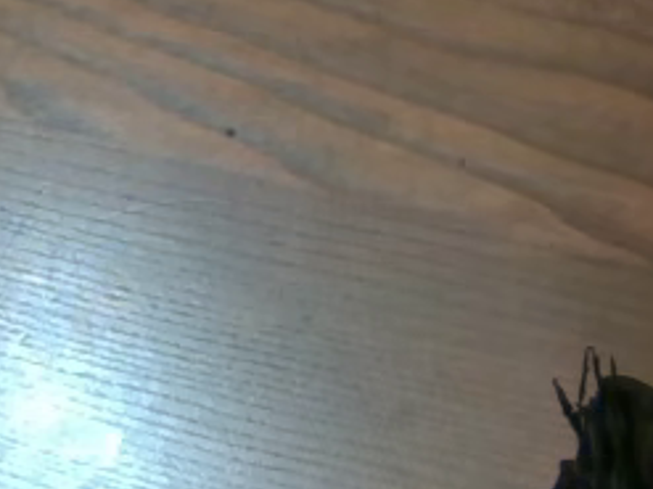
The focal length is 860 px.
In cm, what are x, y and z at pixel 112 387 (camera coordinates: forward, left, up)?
(29.6, 7.4, -5.0)

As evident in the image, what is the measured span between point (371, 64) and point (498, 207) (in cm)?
6.1

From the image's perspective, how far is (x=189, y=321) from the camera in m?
0.291

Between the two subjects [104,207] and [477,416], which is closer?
[104,207]

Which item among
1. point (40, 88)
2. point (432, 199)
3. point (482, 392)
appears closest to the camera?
point (40, 88)

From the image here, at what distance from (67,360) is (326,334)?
89 mm

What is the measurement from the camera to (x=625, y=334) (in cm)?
30.6

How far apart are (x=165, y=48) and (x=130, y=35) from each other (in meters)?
0.012

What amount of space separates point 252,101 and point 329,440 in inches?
4.69

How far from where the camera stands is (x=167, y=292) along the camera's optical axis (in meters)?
0.288

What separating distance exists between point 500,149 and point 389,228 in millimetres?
42

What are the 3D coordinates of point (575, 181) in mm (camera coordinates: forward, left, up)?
(290, -74, 21)

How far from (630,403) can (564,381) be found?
0.718ft

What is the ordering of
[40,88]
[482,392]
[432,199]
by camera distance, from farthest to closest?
[482,392], [432,199], [40,88]

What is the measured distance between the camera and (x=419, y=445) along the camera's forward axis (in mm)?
311

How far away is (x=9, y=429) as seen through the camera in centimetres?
29.7

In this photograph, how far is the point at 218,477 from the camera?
1.012 feet

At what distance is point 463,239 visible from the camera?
0.292 meters

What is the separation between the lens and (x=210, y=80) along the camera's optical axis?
0.884 feet

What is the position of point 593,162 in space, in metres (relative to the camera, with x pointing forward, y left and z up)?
(0.289, -0.079, 0.026)

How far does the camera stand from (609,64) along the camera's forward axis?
281 mm

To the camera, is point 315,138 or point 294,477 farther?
point 294,477
